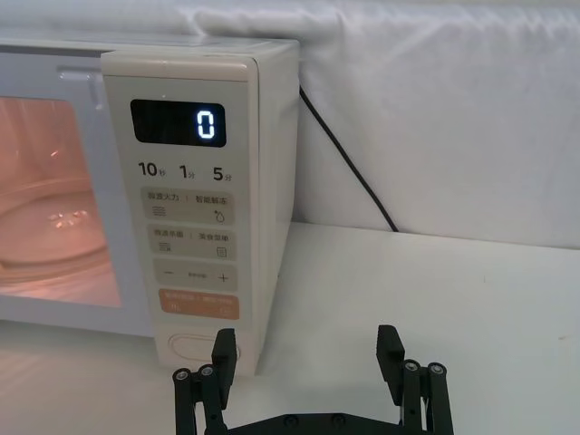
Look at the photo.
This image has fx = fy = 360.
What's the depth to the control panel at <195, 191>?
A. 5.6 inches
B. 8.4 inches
B

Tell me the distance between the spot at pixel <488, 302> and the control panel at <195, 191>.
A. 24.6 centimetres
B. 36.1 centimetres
B

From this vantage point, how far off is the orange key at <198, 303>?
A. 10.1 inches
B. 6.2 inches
A

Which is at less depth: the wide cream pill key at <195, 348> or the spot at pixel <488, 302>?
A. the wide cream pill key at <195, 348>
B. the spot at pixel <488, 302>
A

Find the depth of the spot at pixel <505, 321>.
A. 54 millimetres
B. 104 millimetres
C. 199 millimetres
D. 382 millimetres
D

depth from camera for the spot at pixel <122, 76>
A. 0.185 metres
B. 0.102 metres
A

